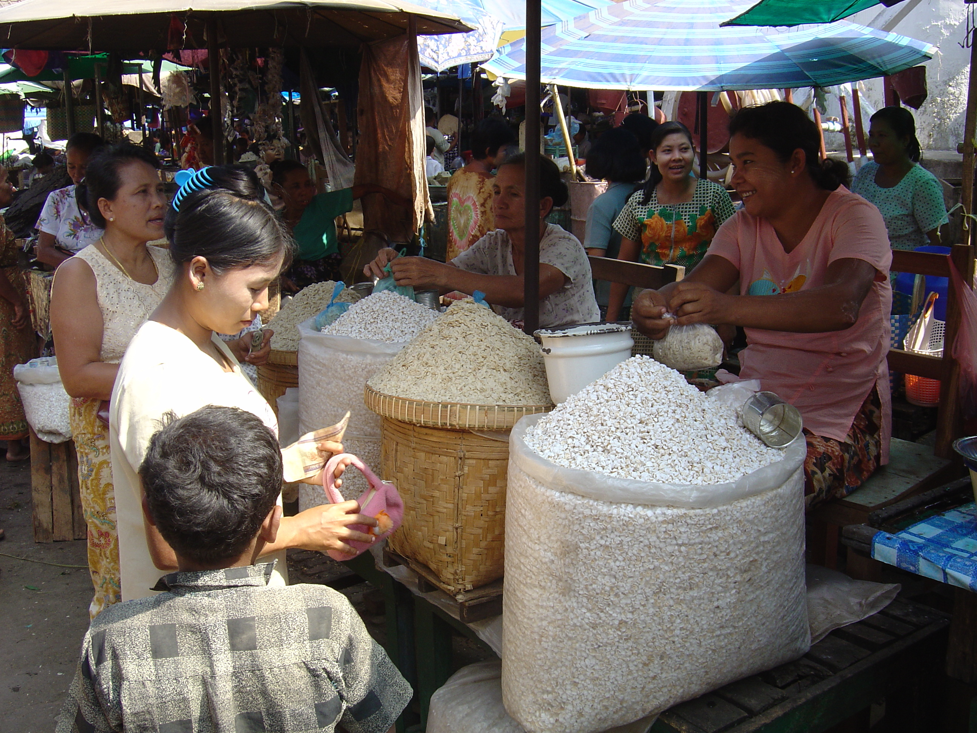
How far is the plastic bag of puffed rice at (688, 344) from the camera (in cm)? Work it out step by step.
Endpoints: (653, 346), (723, 346)
Real size ≈ 15.4 cm
Apparent size = 723 − 653 = 70 px
Focal length ≈ 760 px
Distance from the camera = focal length × real size / apparent size = 760 × 15.4 / 70 = 167.2 cm
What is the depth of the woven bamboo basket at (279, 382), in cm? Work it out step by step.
Endpoints: (276, 349), (276, 416)
Real size ≈ 23.9 cm
Apparent size = 416 − 349 = 67 px
Distance from the camera = focal length × real size / apparent size = 760 × 23.9 / 67 = 271.1 cm
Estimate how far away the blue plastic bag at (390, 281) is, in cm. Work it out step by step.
Endpoints: (373, 288), (414, 295)
Real size ≈ 13.6 cm
Apparent size = √((414 − 373)² + (295 − 288)²) = 42 px
Distance from the camera = focal length × real size / apparent size = 760 × 13.6 / 42 = 246.1 cm
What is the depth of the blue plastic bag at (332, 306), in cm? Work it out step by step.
Endpoints: (345, 284), (317, 331)
Real size ≈ 17.2 cm
Apparent size = √((345 − 317)² + (331 − 284)²) = 55 px
Distance from the camera = focal length × real size / apparent size = 760 × 17.2 / 55 = 237.7 cm
